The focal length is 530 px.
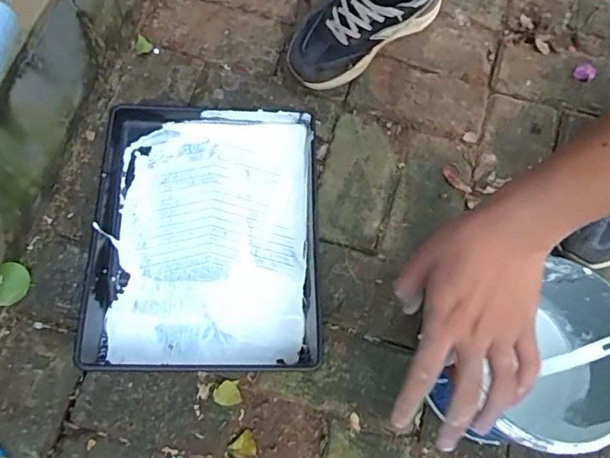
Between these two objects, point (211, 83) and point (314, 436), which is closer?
point (314, 436)

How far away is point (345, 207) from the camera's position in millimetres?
752

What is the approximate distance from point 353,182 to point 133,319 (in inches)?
13.97

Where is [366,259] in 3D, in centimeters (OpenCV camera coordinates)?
(8.6, 4.2, 73.0)

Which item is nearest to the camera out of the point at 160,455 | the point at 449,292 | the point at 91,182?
the point at 449,292

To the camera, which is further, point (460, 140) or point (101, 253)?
point (460, 140)

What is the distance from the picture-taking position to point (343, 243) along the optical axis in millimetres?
737

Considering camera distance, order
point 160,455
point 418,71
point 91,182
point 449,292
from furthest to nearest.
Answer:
1. point 418,71
2. point 91,182
3. point 160,455
4. point 449,292

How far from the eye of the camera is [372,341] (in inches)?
27.18

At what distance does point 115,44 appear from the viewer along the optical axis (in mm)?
785

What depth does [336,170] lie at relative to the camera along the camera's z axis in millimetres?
774

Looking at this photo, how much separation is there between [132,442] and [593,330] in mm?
561

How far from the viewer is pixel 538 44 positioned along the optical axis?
84.2cm

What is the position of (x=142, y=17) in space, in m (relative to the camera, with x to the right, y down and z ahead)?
(-0.253, -0.328, 0.821)

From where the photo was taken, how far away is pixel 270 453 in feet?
2.210

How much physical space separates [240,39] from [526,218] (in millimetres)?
614

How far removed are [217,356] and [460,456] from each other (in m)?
0.328

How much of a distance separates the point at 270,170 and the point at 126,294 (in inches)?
9.92

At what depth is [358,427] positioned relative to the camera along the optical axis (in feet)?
2.173

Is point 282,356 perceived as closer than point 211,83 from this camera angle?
Yes

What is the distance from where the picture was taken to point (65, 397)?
0.662 m

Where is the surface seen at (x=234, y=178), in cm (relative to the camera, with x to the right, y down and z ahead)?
(-9.8, -7.0, 73.3)

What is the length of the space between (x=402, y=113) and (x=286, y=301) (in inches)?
13.34
